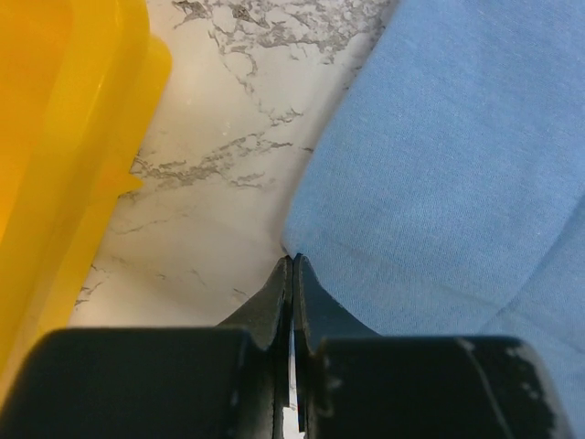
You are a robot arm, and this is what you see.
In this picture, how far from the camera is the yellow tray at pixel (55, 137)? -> 82 millimeters.
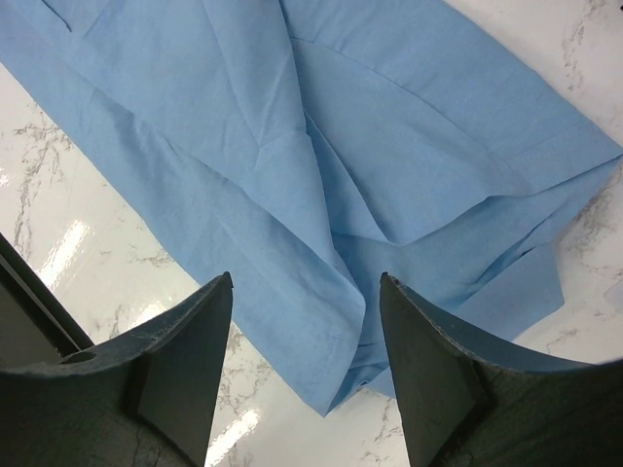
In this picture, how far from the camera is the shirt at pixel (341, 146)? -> 276 millimeters.
